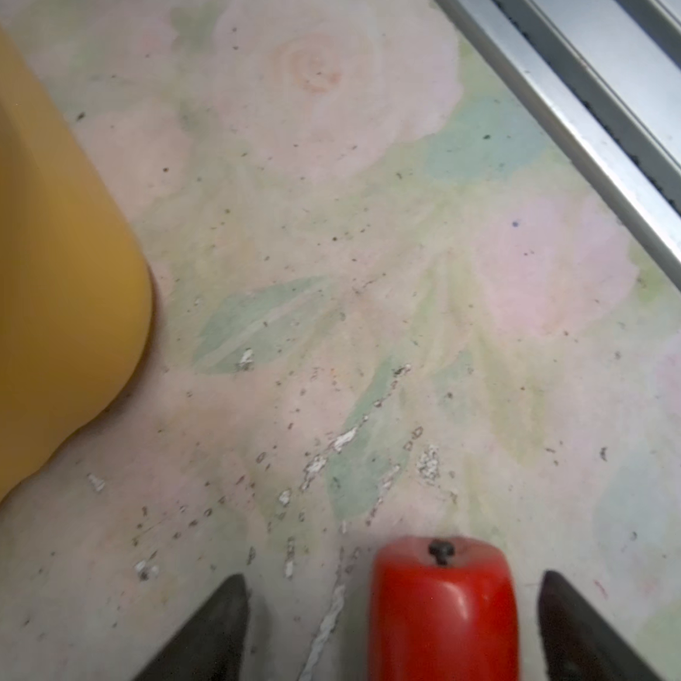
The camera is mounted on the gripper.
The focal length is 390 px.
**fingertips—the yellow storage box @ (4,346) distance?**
approx. 9.3 cm

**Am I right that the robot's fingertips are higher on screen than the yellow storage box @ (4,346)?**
no

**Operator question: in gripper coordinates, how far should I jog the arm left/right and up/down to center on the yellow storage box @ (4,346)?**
left by 7.4 cm, up by 5.6 cm

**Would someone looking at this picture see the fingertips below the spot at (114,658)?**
no

